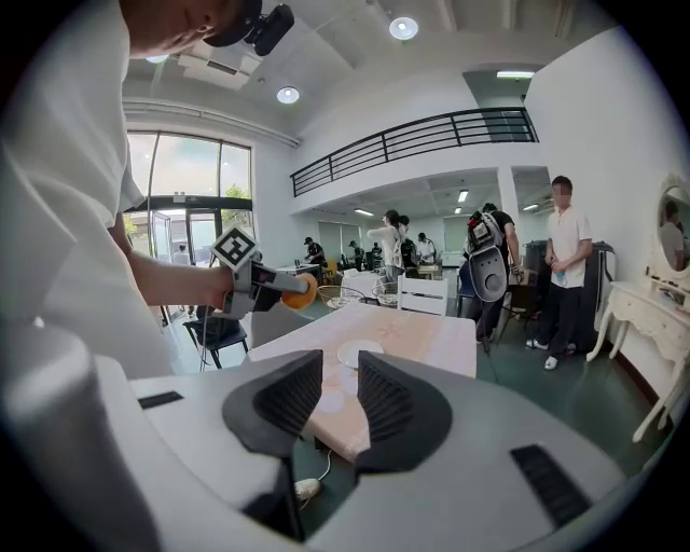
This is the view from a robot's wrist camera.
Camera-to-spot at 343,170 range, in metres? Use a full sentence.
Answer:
The depth of the spot at 343,170 is 3.83 meters.
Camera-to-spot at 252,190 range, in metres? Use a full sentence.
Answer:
The depth of the spot at 252,190 is 3.99 meters.
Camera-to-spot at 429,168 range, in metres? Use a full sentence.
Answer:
The depth of the spot at 429,168 is 2.64 meters.
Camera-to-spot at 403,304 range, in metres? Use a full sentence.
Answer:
The depth of the spot at 403,304 is 1.20 meters.
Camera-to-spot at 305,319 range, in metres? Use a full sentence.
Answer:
The depth of the spot at 305,319 is 1.17 meters.
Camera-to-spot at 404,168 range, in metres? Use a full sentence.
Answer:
The depth of the spot at 404,168 is 2.90 meters.
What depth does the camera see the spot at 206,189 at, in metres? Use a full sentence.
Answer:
Relative to the camera, the spot at 206,189 sits at a depth of 3.07 meters.
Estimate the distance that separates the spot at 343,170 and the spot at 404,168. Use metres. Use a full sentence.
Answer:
The estimated distance from the spot at 404,168 to the spot at 343,170 is 1.65 meters.
